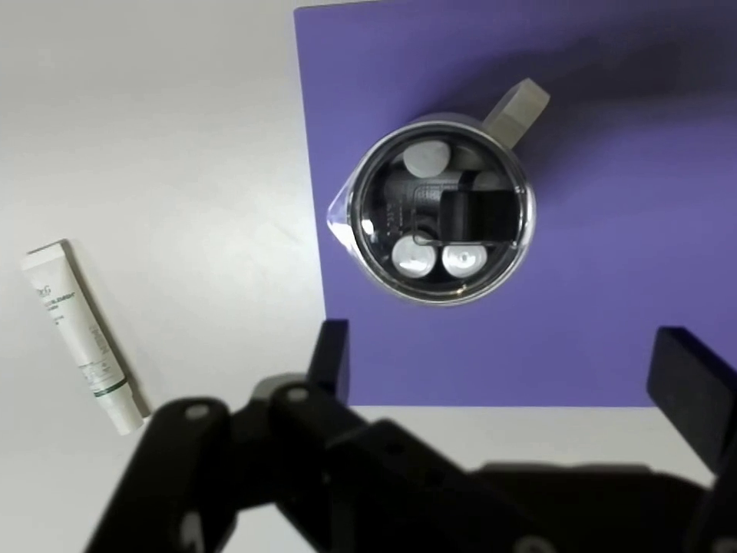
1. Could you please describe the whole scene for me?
A purple mat lies on a pale surface, with a handled cup on it seen from above through its clear lid. A slim white tube rests on the surface to the left. Black gripper parts fill much of the bottom edge.
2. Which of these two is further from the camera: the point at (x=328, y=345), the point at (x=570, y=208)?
point at (x=570, y=208)
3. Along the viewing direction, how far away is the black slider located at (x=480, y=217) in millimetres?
253
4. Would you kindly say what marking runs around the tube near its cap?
A dark green stripe
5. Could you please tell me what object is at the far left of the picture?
A white squeeze tube
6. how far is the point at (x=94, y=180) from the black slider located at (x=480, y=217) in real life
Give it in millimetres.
263
